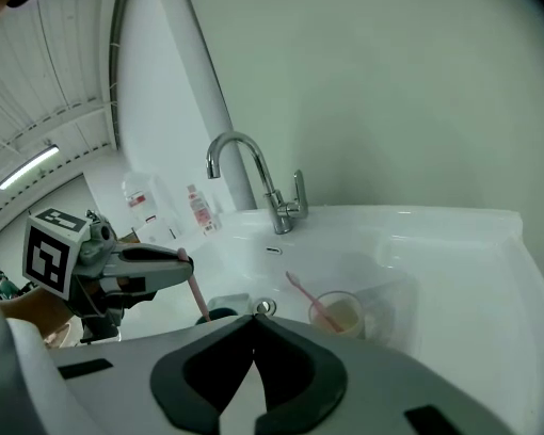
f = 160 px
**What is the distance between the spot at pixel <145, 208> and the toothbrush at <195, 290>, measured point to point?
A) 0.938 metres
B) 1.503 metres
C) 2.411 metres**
B

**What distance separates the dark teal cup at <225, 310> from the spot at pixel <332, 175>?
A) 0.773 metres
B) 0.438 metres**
B

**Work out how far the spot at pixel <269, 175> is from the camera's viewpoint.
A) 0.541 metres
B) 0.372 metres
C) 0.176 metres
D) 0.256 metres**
B

